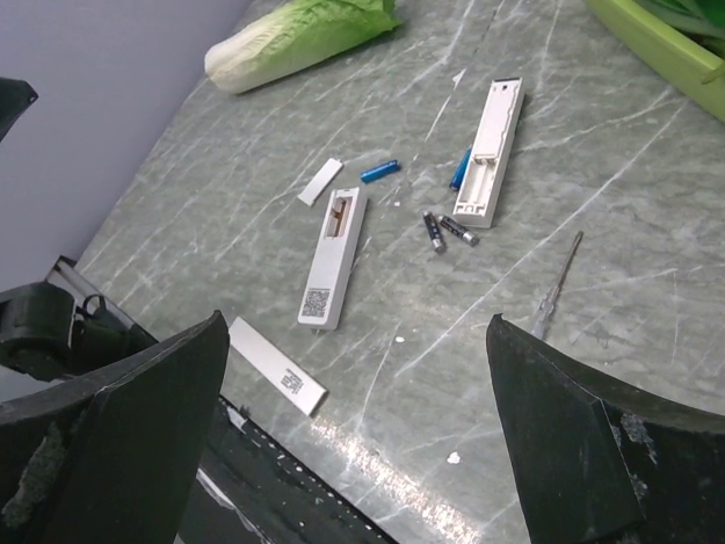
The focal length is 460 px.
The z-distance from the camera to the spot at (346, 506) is 36.1 centimetres.
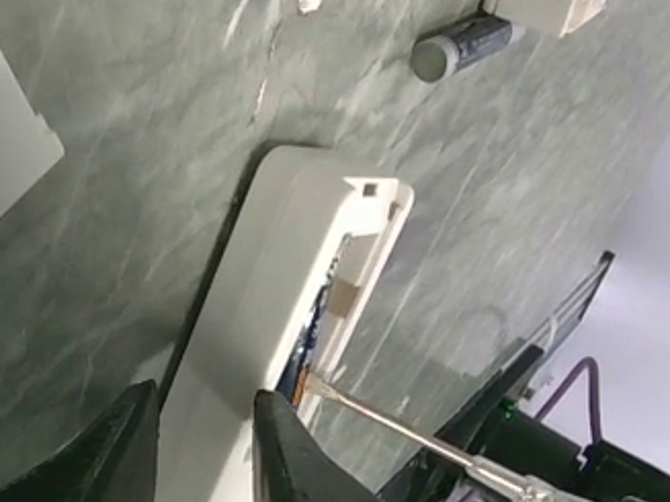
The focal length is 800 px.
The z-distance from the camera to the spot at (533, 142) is 32.4 centimetres.
